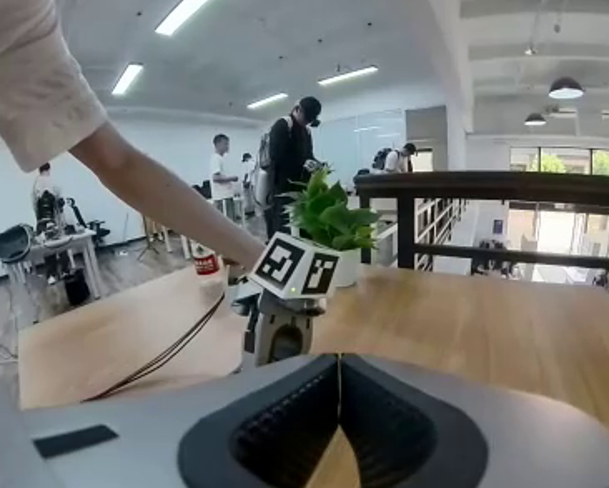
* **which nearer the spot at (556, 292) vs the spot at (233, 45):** The spot at (556, 292).
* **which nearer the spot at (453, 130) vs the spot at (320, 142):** The spot at (453, 130).
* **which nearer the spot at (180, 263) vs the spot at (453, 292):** The spot at (453, 292).
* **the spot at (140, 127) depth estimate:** 4.89 m.
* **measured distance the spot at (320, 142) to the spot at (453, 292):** 6.05 m.
